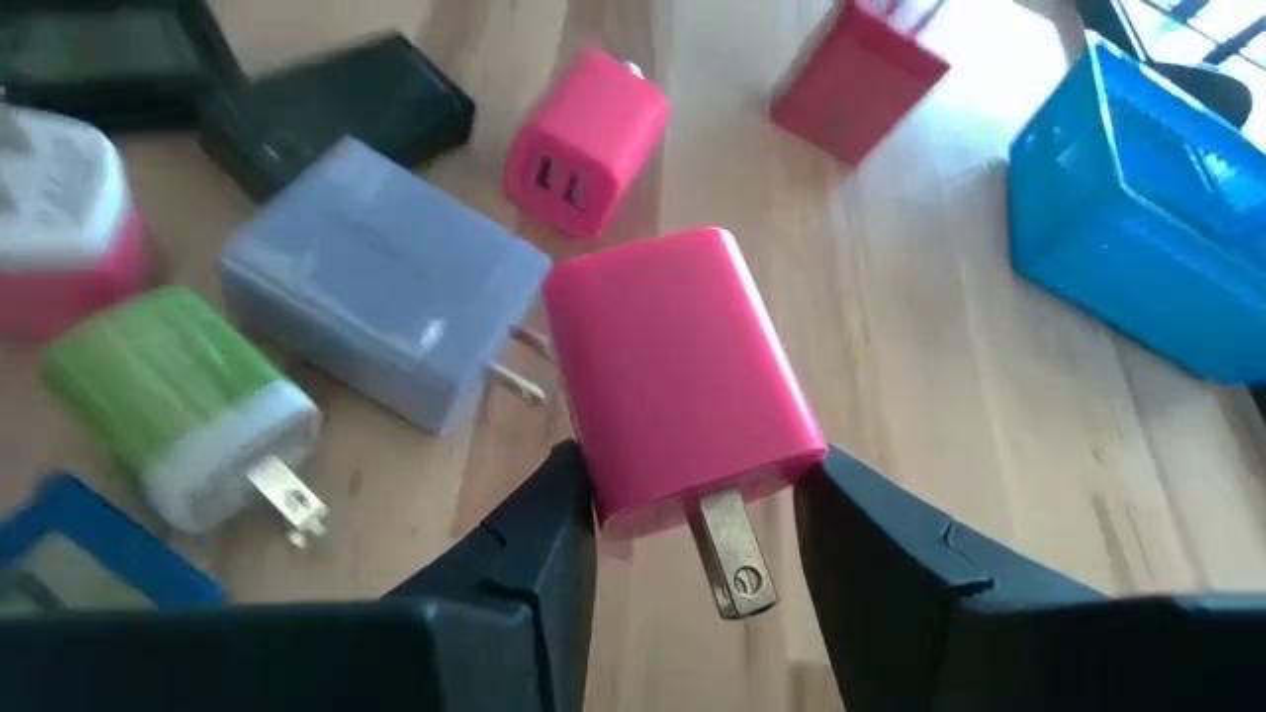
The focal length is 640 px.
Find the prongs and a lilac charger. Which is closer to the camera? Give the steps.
Prongs: pixel (723, 558), depth ≈ 8.5 cm
Lilac charger: pixel (376, 277), depth ≈ 13.8 cm
Comparison: 8.5 < 13.8
Closer to the camera: prongs
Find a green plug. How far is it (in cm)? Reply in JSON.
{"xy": [179, 396], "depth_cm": 11.0}
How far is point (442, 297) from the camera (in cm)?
14.2
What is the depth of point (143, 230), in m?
0.138
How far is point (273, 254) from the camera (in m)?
0.131
